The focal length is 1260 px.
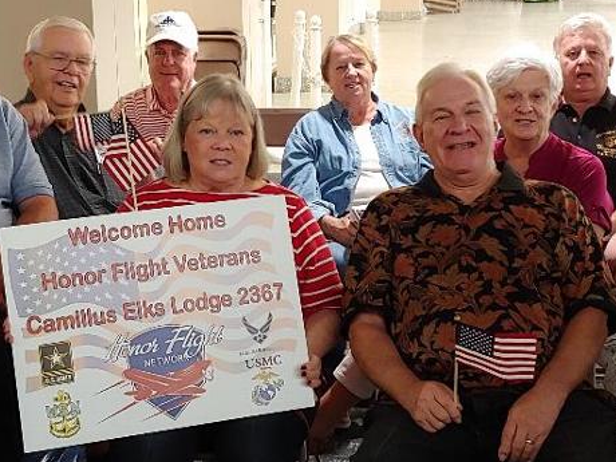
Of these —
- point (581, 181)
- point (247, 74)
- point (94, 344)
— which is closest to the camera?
point (94, 344)

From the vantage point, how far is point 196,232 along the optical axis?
8.43 feet

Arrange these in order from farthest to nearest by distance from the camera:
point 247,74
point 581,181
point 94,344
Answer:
1. point 247,74
2. point 581,181
3. point 94,344

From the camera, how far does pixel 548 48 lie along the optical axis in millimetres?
16334

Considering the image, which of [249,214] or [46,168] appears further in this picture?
[46,168]

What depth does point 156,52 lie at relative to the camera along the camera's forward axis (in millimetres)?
4319

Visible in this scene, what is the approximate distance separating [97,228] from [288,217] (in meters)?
0.44

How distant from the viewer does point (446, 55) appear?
54.8 ft

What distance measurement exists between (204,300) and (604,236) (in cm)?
132

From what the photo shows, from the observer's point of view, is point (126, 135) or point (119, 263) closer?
point (119, 263)

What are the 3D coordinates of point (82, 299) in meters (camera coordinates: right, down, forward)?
(-0.45, 0.14, 2.51)

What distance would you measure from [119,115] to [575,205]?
1938 millimetres

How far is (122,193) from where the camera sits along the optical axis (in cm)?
386

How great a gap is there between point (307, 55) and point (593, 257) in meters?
10.4

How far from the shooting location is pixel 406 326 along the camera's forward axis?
2.69 metres

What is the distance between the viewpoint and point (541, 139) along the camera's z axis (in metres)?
3.44

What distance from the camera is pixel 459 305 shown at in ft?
8.68

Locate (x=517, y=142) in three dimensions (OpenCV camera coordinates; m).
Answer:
(0.58, -0.24, 3.45)

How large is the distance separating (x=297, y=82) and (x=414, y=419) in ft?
31.9

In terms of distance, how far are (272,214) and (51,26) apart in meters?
1.55

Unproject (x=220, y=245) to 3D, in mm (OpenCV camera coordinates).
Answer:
(-180, 30, 2577)

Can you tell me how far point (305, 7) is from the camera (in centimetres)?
1551
